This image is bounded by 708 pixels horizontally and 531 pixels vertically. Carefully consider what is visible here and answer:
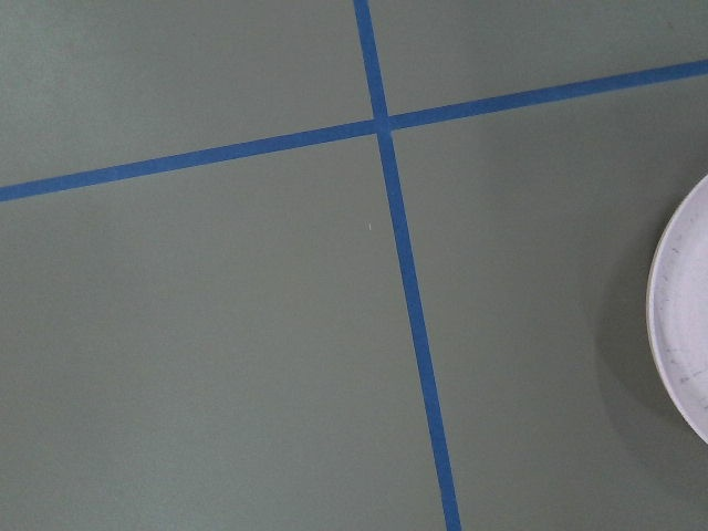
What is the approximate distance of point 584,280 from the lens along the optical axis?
1.144 ft

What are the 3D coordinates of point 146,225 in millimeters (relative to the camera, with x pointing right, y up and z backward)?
(-143, 30, -354)

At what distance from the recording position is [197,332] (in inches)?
13.92

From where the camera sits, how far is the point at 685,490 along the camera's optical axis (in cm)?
34.7

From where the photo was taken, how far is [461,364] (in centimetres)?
35.0

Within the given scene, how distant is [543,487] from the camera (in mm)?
349

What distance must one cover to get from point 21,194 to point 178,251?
11.7 cm

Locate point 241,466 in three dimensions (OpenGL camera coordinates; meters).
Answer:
(-0.077, -0.136, -0.353)

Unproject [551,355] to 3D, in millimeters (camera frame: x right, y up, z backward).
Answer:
(133, -59, -349)

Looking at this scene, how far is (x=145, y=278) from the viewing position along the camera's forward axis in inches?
13.95

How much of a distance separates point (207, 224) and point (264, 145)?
6.7 centimetres

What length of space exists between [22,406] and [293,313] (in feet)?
0.654

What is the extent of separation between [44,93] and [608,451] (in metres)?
0.459

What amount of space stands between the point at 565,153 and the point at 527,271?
8.4 cm

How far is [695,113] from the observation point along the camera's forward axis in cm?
34.7

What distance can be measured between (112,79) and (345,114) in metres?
0.163

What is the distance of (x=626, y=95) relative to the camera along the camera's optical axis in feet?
1.143

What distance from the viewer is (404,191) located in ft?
1.152
